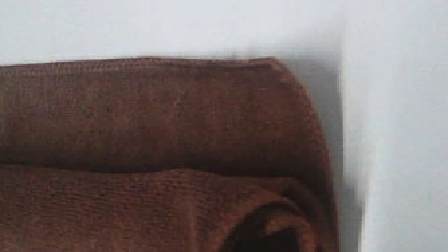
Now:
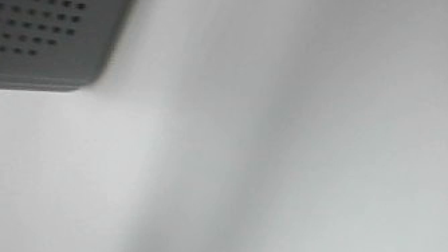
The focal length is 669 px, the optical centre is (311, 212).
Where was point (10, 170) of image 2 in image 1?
out of view
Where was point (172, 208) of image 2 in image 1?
out of view
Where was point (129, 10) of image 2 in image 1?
out of view
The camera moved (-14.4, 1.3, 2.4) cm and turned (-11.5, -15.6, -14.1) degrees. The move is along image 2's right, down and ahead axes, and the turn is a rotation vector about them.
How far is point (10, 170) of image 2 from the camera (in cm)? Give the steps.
Same point in image 1: out of view, so can't triangulate
Depth by eye: about 60.6 cm
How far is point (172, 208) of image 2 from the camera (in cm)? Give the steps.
Same point in image 1: out of view, so can't triangulate
Depth by eye: about 44.2 cm
